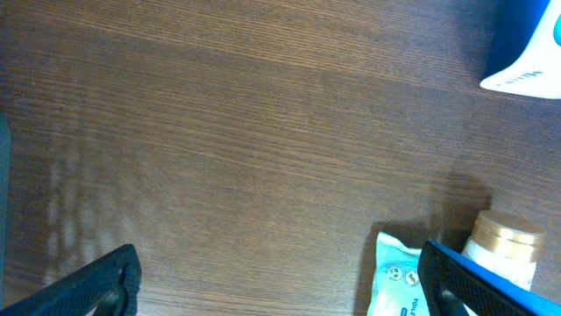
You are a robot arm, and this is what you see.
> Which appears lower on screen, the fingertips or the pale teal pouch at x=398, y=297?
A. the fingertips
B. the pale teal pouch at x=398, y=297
B
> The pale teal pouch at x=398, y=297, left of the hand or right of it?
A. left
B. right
B
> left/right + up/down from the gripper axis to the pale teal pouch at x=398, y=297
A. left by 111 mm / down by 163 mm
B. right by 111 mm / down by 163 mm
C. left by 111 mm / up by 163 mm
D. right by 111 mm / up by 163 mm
B
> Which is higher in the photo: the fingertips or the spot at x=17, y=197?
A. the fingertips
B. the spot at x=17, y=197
B
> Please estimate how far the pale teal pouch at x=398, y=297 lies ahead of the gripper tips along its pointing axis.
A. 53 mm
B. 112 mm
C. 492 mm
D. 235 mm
B
